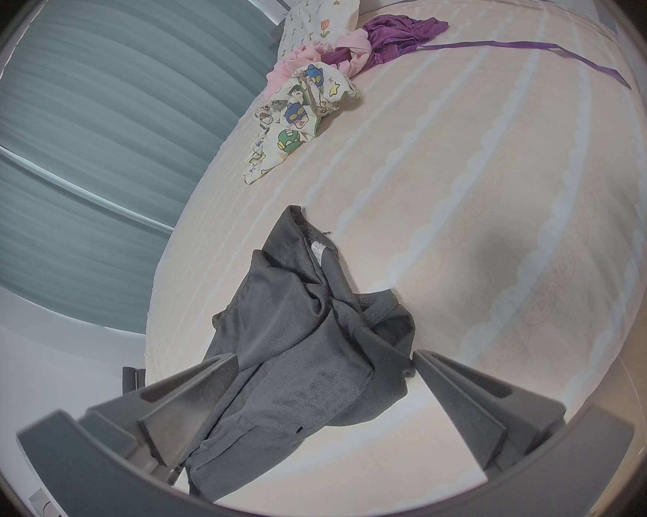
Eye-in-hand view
The camera is separated from the point at column 389, row 274 by 14.7 cm.
The camera is separated from the point at column 343, row 190 by 20.8 cm.
The camera is separated from the point at column 210, row 376 by 6.5 cm.
The camera is separated from the point at column 427, row 306 by 12.2 cm.
The camera is separated from the point at column 409, row 310 by 12.7 cm.
The camera is separated from the point at column 302, row 199 by 25.0 cm.
In the real scene, the point at column 343, row 190 and the point at column 427, row 306 are separated by 14.8 cm, point to point.
The point at column 233, row 219 has a depth from the camera of 38.0 cm.
